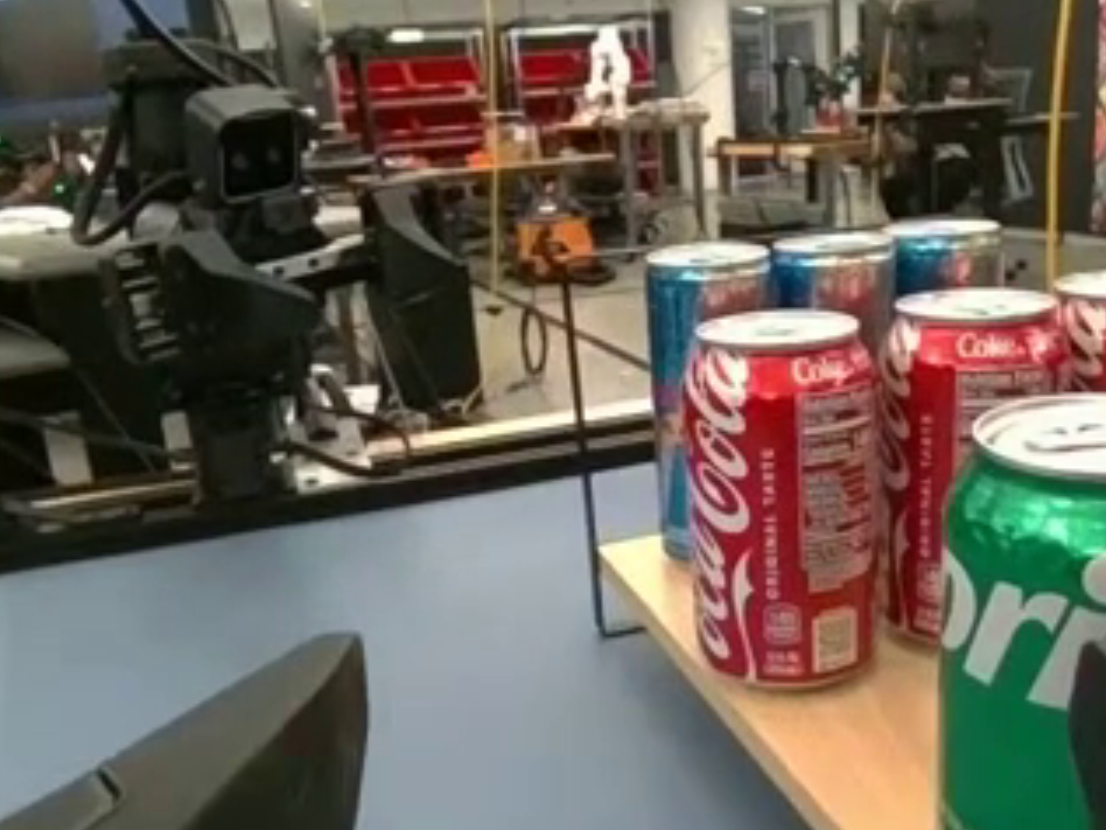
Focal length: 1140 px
Input: Please say whether the green can seen at (1090, 471) appears left or right of the red Coca-Cola can seen at (778, 362) in the photo.
Output: right
Input: quick depth q: does the green can seen at (1090, 471) need to go farther from the cam or closer to the cam to get to the red Coca-Cola can seen at (778, 362)?
Output: farther
Input: Hey, quick question: would the red Coca-Cola can seen at (778, 362) be narrow enough for the gripper if the fingers open to 10 cm? Yes or no?
Output: yes
